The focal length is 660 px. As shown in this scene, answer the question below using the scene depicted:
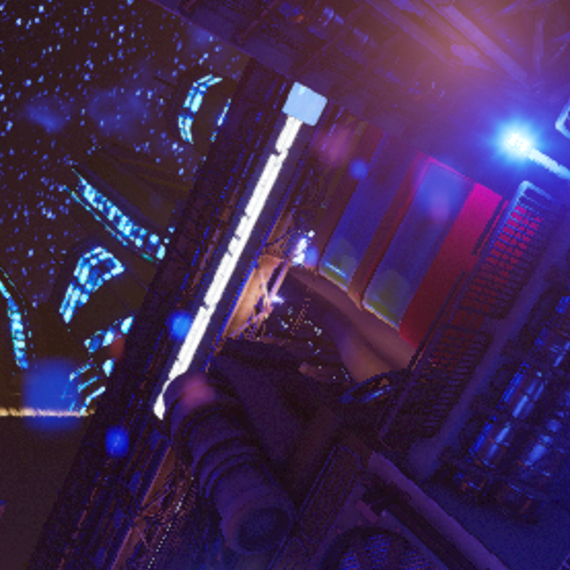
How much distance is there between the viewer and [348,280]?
45160 millimetres

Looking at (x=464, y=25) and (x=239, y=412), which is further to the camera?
(x=239, y=412)

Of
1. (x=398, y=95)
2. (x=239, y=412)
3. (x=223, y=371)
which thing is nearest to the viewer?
(x=398, y=95)

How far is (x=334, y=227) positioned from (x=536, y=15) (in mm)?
32934

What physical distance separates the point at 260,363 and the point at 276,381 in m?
1.68

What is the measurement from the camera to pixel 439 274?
1574 inches

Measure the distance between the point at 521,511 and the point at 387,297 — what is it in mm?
26027

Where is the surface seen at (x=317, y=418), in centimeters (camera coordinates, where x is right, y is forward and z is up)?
(114, 2409, -488)

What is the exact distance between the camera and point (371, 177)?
45.1 m

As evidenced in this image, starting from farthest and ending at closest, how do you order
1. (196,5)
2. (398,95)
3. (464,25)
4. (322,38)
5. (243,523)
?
(243,523)
(398,95)
(322,38)
(196,5)
(464,25)

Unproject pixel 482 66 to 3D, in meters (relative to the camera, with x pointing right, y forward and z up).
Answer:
(4.41, 15.06, 4.91)

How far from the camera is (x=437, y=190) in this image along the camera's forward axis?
41345mm

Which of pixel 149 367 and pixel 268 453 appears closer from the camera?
pixel 268 453

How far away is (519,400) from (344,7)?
33.4 ft

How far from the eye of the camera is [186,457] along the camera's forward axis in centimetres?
2690

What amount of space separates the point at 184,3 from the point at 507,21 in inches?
261

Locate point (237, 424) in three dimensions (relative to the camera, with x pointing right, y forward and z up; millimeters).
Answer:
(-1943, 26162, -5580)

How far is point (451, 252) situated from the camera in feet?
130

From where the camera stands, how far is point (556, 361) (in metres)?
15.8

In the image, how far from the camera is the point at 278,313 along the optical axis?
6916 cm

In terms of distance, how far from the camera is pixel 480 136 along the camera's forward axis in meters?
20.9

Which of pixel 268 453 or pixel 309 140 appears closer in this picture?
pixel 268 453

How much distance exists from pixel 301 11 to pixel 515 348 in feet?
30.7
